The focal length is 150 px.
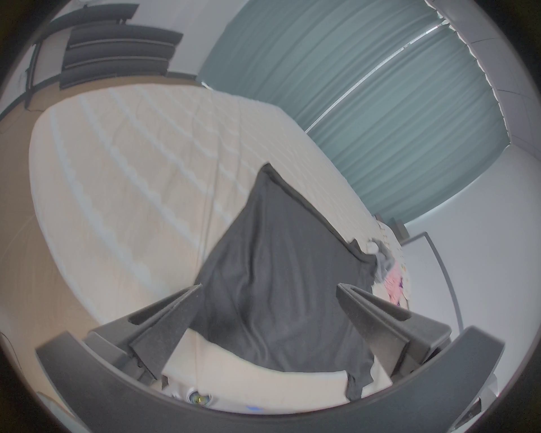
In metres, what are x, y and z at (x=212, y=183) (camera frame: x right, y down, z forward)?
(-0.102, -0.059, 0.247)

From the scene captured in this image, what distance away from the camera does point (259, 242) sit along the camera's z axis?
24.8 centimetres

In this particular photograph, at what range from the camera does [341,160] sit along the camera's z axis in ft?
4.677

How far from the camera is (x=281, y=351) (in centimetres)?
16.8

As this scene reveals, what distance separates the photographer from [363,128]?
3.823 ft

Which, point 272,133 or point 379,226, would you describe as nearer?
point 272,133

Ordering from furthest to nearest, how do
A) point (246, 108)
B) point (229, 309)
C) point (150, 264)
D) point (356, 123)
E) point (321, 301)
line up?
point (356, 123) → point (246, 108) → point (321, 301) → point (229, 309) → point (150, 264)

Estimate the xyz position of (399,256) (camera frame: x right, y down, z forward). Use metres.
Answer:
(1.068, 0.329, 0.931)

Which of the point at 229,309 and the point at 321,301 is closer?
the point at 229,309

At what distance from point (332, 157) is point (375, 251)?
1.160m

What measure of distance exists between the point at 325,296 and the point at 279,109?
1.371 metres

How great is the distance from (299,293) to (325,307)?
8.6 centimetres

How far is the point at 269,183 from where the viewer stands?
13.88 inches

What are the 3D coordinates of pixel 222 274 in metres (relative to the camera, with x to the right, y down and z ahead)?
(-0.062, 0.076, 0.179)

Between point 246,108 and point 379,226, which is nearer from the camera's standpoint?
point 246,108

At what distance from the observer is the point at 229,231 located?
8.72 inches

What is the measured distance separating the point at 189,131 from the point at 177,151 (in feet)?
0.266

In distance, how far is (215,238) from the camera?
0.672 ft

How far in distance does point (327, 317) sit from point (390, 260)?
53.5cm

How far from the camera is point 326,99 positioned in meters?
1.157

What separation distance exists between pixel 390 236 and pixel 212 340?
1593 millimetres

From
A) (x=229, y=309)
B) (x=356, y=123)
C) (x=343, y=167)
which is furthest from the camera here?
(x=343, y=167)

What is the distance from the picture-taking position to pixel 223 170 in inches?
11.08
